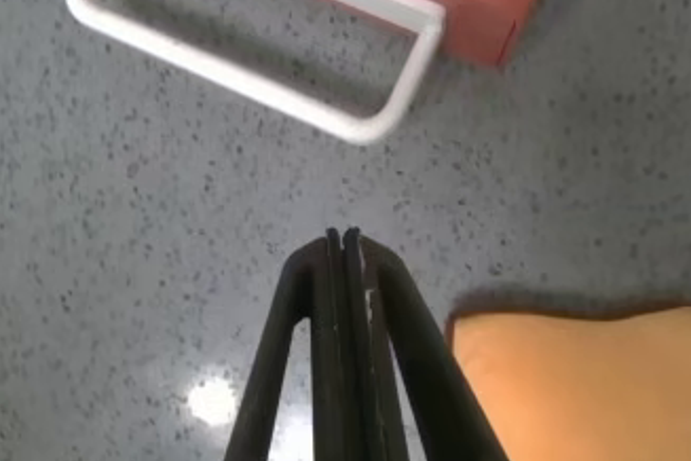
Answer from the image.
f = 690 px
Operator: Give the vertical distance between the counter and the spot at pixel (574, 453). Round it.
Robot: 2cm
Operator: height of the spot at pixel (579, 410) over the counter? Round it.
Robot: 2cm
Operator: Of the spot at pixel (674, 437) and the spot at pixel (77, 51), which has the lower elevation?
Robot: the spot at pixel (77, 51)
